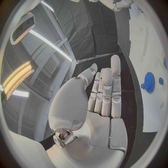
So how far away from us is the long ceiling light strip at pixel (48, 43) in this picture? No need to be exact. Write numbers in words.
ninety-five centimetres
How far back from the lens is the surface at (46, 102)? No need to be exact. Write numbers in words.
one hundred thirty centimetres
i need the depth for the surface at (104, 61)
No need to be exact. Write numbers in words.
one hundred twelve centimetres
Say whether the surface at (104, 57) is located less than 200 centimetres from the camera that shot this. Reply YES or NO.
YES
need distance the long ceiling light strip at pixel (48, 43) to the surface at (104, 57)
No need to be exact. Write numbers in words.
one hundred sixty-eight centimetres
